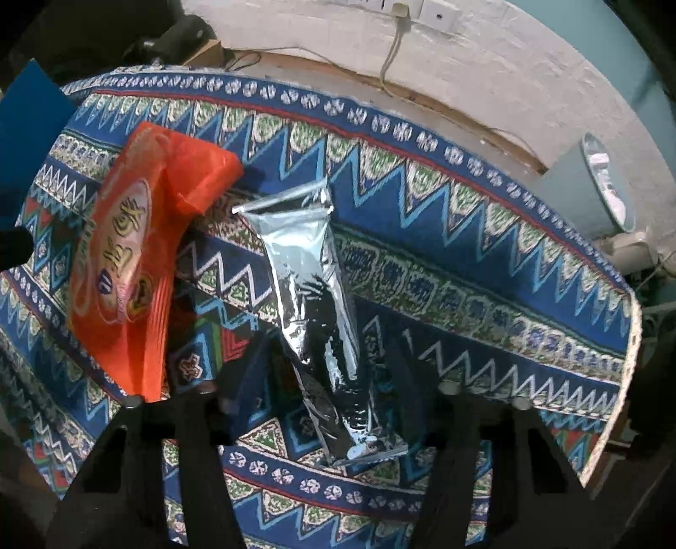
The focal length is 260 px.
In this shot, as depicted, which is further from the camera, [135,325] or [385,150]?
[385,150]

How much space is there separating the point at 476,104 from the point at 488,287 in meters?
0.654

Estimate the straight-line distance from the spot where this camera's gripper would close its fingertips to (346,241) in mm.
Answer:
53

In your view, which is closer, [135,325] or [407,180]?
[135,325]

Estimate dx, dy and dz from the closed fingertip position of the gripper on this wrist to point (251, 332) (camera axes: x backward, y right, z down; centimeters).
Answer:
(0.1, -4.0, -0.6)

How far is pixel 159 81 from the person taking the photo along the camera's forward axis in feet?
0.429

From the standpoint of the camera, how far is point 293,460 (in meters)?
0.116

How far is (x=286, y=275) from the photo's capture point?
0.103 meters

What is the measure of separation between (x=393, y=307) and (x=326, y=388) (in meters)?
0.054

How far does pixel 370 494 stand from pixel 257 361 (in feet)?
0.364

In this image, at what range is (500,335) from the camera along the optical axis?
4.83 inches

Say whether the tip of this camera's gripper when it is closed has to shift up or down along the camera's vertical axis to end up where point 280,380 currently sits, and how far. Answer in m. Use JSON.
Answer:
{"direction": "down", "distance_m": 0.018}

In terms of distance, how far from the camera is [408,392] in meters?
0.081

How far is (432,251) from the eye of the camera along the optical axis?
128mm

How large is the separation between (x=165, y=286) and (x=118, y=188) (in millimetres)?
59

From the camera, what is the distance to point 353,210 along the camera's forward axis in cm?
12.9

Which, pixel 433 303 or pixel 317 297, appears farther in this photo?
pixel 433 303

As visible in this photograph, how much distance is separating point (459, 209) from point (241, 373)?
0.421ft

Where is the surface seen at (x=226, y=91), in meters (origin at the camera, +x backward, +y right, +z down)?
(-0.128, -0.065, -0.117)

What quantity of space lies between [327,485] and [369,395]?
73 millimetres

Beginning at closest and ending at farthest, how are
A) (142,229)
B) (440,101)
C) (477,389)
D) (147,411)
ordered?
1. (147,411)
2. (142,229)
3. (477,389)
4. (440,101)

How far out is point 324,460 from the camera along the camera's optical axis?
0.381 feet

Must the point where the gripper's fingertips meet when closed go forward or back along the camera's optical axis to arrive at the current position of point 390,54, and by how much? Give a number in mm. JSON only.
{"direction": "forward", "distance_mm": 345}

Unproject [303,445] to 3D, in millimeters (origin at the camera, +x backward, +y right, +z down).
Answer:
(-118, -13, 93)

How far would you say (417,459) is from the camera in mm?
115

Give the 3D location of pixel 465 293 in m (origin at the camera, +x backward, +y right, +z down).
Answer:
(-0.126, 0.074, 0.011)

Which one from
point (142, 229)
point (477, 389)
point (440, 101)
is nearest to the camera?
point (142, 229)
